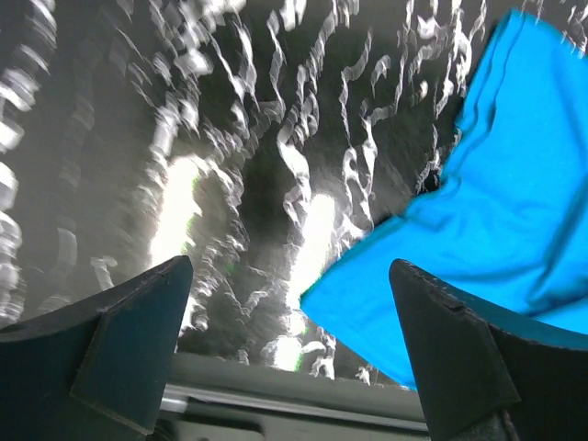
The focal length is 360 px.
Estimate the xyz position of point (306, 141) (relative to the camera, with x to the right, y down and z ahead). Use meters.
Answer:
(0.009, -0.064, 0.282)

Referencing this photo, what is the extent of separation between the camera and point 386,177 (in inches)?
11.54

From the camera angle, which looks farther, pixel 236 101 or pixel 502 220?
pixel 502 220

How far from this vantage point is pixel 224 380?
300 mm

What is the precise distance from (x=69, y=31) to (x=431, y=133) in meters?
0.282

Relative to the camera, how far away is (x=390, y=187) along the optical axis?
29.5cm

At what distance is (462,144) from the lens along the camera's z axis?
0.967ft

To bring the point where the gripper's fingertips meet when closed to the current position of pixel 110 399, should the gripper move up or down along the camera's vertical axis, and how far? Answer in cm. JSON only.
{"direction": "down", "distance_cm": 2.2}

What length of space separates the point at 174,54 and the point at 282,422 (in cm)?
31.1

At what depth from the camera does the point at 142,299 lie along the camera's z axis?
101 millimetres

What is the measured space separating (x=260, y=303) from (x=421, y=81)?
0.222m

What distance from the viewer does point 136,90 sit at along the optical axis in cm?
26.1

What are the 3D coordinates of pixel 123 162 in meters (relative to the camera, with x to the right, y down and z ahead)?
(-0.129, -0.046, 0.267)

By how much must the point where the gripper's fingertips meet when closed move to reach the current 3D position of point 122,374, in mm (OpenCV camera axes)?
(-42, 19, -60)

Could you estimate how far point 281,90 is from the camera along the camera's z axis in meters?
0.274

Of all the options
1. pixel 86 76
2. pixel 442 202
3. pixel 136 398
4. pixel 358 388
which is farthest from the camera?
pixel 358 388

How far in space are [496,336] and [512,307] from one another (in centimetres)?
28.6

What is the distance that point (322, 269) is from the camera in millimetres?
296

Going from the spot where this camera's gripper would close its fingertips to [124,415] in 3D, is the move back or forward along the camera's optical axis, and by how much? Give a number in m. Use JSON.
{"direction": "back", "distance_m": 0.058}

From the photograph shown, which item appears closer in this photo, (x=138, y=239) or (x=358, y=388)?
(x=138, y=239)

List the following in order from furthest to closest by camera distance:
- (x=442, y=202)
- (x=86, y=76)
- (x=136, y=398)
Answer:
1. (x=442, y=202)
2. (x=86, y=76)
3. (x=136, y=398)

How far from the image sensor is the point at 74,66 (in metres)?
0.254

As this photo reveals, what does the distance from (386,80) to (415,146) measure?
58mm

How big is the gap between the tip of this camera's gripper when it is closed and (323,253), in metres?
0.147

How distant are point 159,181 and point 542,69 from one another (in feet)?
1.061

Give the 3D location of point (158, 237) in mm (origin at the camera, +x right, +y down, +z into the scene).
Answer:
(-106, 10, 277)

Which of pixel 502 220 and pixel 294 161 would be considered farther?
pixel 502 220
